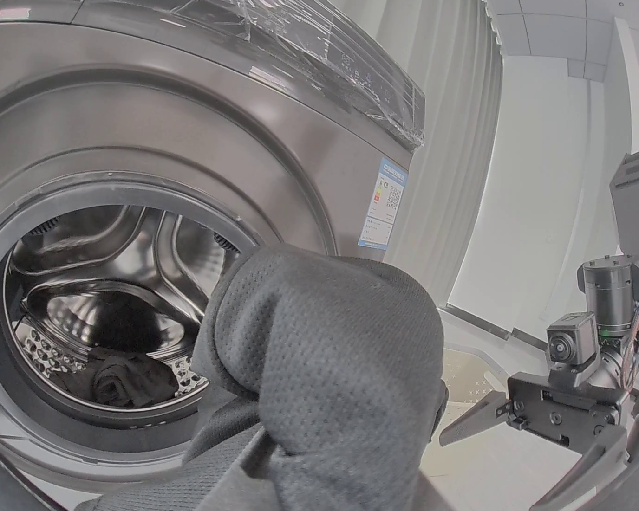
The estimated depth of the point at (159, 126) from the camera is 13.5cm.
Straight-line distance, the point at (318, 236) to the point at (159, 126): 17.1cm.
Between the point at (472, 354) and the point at (310, 155), the one more in the foreground is the point at (310, 155).
Looking through the camera, the point at (318, 236) is about 24.8cm away.
From the viewpoint of this photo, the point at (492, 288) is 195.1cm away.
The actual distance between the point at (310, 155) and the point at (472, 354) is close to 78.9cm.
The point at (445, 305) and the point at (142, 74) differ in depth, and the closer of them is the point at (142, 74).
